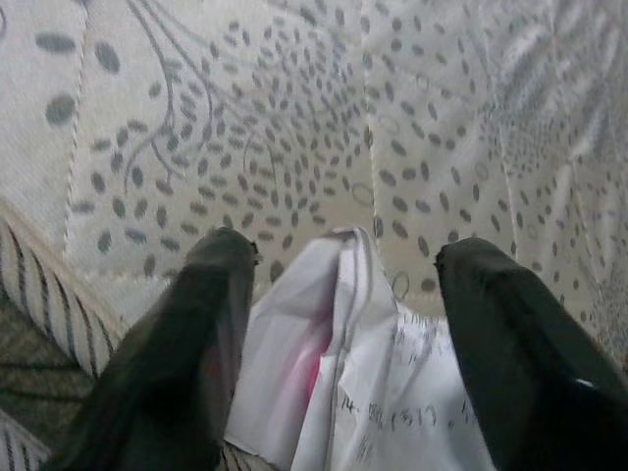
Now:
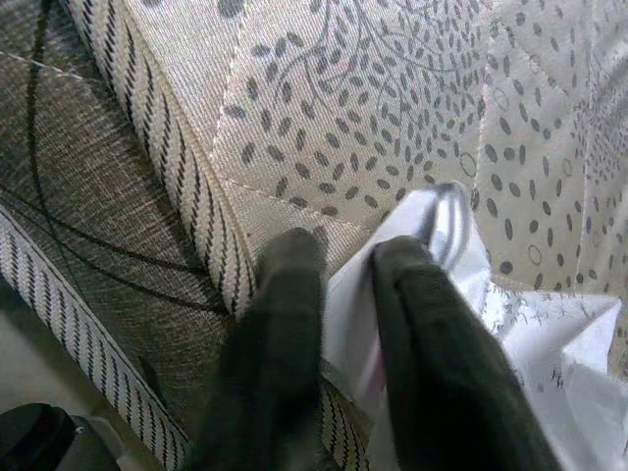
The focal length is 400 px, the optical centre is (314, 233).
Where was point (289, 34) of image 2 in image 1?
[131, 123]
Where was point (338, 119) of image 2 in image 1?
[200, 187]
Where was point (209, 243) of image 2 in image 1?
[71, 337]
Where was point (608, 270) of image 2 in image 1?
[554, 257]
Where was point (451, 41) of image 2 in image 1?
[320, 84]
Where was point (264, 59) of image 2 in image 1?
[106, 152]
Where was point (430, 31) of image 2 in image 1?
[292, 81]
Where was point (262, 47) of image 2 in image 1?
[102, 141]
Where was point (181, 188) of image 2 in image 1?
[23, 293]
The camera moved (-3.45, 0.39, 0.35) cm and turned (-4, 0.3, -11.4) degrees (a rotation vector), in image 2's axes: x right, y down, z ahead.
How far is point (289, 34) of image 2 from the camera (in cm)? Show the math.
Same point in image 1: (131, 123)
Lens distortion: small
Without the rotation = (131, 123) rotated by (4, -0.3, 11.4) degrees = (153, 57)
Shift in x = 153 - 289 = -136 px
Pixels from centre = 153 - 314 = -161 px
Depth = (focal length * move right - pixels from centre * move ahead) / shift = (400 * (-3.45) - (-161) * 0.35) / (-136) = (-1380 - (-56.35)) / (-136) = -1323.65 / (-136) = 9.7 cm
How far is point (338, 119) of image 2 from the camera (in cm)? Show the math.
Same point in image 1: (200, 187)
Lens distortion: small
Without the rotation = (200, 187) rotated by (4, -0.3, 11.4) degrees = (211, 136)
Shift in x = 211 - 338 = -127 px
Pixels from centre = 211 - 314 = -103 px
Depth = (focal length * move right - pixels from centre * move ahead) / shift = (400 * (-3.45) - (-103) * 0.35) / (-127) = (-1380 - (-36.05)) / (-127) = -1343.95 / (-127) = 10.6 cm
